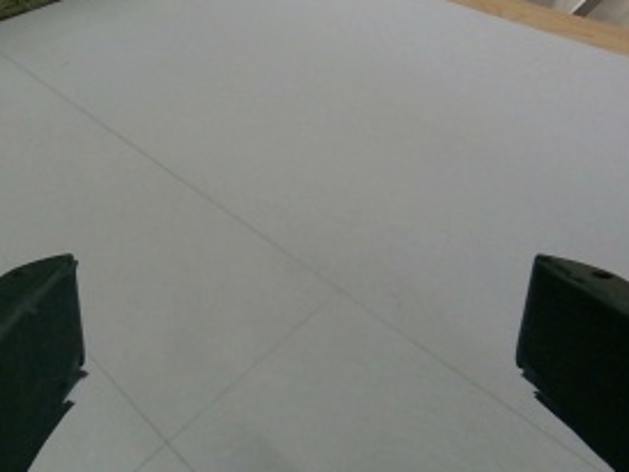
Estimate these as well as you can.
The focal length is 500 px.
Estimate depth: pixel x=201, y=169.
26.9 cm
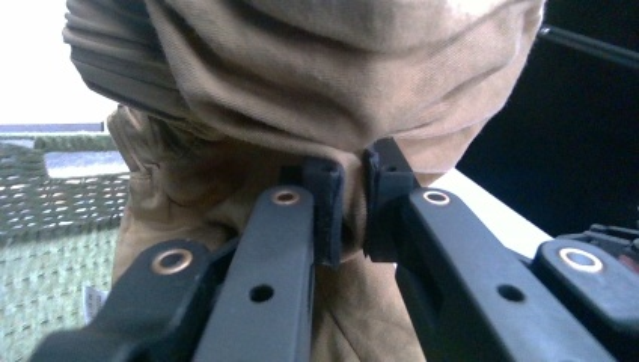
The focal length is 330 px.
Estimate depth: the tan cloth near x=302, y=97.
9.0 cm
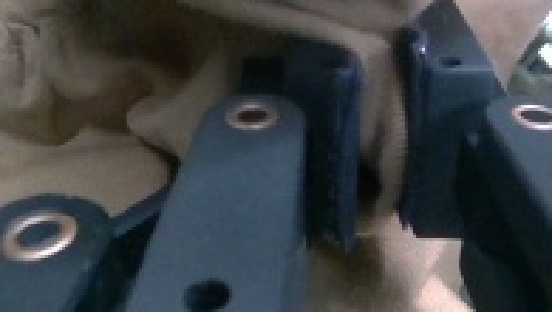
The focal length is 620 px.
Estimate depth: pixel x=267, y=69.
9.9 cm
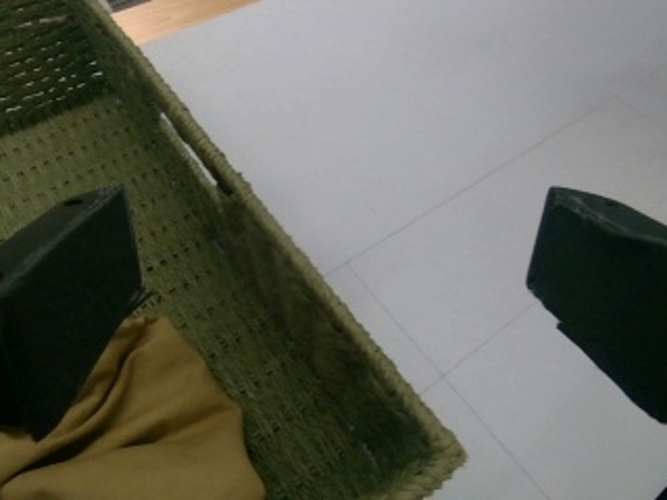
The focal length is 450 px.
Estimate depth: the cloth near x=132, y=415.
22.3 cm
